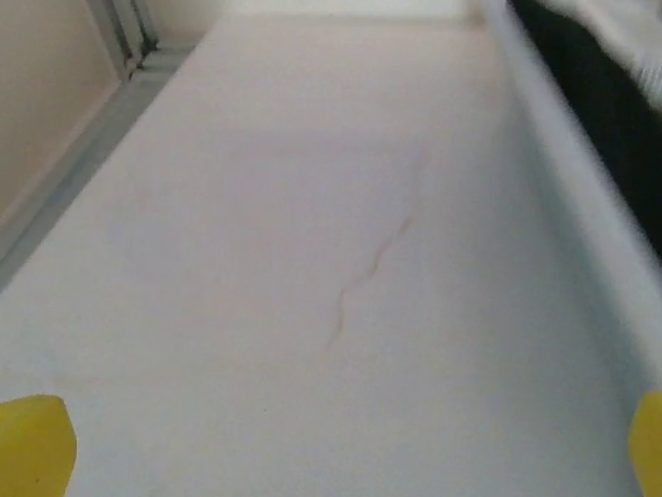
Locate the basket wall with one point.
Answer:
(573, 230)

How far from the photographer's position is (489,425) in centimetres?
22.7

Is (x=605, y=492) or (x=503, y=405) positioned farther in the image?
(x=503, y=405)

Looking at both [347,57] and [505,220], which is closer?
[505,220]

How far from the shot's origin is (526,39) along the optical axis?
225 millimetres

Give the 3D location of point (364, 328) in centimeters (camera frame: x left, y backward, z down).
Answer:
(-1.6, -26.1, 3.7)

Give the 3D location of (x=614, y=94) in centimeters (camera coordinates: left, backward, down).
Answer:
(-10.5, -20.1, -5.7)

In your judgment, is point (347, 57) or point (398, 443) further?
point (347, 57)

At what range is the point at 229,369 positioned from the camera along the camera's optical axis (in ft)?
0.833

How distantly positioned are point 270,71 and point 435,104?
0.423 ft

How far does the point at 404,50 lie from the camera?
418mm

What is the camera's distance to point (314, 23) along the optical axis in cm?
45.6

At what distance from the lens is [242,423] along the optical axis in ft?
0.778

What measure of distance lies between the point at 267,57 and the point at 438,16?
143 millimetres

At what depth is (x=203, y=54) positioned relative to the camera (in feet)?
1.443

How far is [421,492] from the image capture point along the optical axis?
213mm

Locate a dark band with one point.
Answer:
(637, 158)

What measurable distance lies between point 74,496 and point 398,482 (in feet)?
0.414

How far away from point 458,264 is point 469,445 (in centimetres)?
9.1
